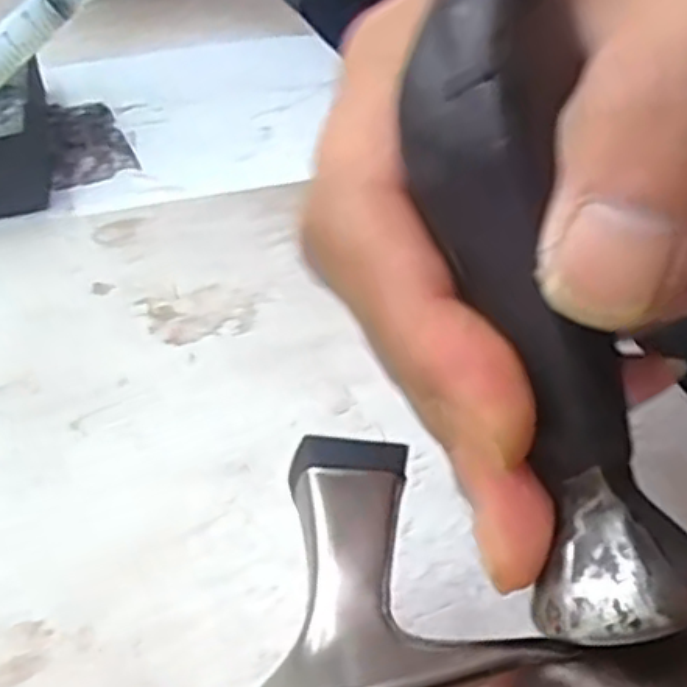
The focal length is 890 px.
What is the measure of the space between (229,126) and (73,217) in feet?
0.322

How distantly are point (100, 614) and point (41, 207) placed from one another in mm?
208

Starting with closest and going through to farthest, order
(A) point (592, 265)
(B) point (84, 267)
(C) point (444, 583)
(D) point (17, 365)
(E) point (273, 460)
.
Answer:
(A) point (592, 265) → (C) point (444, 583) → (E) point (273, 460) → (D) point (17, 365) → (B) point (84, 267)

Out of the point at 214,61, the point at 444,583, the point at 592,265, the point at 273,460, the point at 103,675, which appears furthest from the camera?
the point at 214,61

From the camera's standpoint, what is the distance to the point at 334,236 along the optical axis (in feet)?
0.491

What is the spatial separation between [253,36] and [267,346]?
0.952 feet

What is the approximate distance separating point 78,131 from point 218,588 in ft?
0.901

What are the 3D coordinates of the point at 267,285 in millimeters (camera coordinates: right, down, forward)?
(-27, -20, 315)

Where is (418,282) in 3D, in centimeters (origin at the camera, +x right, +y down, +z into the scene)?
(1.1, -0.9, 14.2)

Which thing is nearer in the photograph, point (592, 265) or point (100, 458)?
point (592, 265)

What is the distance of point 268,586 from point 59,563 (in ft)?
0.178

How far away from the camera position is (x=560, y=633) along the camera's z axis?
141 mm

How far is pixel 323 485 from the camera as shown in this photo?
167mm

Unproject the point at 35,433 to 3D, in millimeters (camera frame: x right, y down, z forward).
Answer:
(-92, 27, 258)

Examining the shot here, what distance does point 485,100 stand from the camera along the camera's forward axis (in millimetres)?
135

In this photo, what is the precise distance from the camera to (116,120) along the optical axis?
0.432 metres

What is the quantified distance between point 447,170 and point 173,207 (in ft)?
0.778

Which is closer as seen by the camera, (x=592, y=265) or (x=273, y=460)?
(x=592, y=265)

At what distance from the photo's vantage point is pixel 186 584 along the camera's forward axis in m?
0.212

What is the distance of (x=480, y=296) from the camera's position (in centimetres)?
14.4

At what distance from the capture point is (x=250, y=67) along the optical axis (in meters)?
0.478

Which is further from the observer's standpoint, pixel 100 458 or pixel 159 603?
pixel 100 458

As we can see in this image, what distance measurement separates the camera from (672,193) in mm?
127
